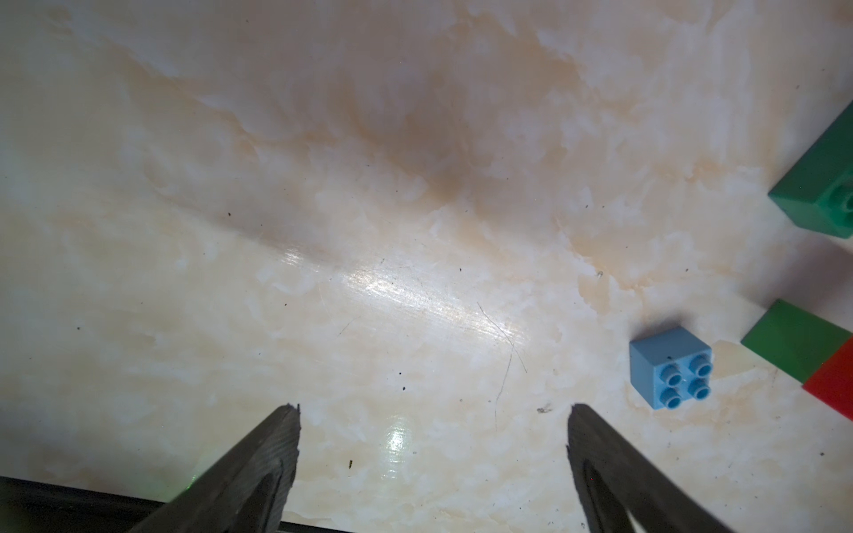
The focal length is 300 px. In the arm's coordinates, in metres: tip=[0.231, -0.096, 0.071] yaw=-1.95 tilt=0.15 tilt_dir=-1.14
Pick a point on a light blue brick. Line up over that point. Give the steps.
Light blue brick: at (668, 373)
Spot straight below the gripper: (416, 317)
Offset right in the picture ~ 0.130 m
Offset up in the picture ~ -0.027 m
Picture right, in the arm's axes = (cos(yaw), sin(yaw)) = (cos(-1.95), sin(-1.95)) = (-0.370, -0.929)
Picture up, in the arm's axes = (-sin(yaw), cos(yaw)) = (0.929, -0.370)
Move = offset right * picture right + offset up * picture up = 0.130 * (-0.370, -0.929) + (-0.027) * (0.929, -0.370) = (-0.073, -0.111) m
New position = tip + move = (0.231, -0.096) + (-0.073, -0.111) = (0.158, -0.207) m
Distance to move = sqrt((-0.073)**2 + (-0.111)**2) = 0.133 m
Already lined up (within 0.02 m)? 0.133 >= 0.02, so no
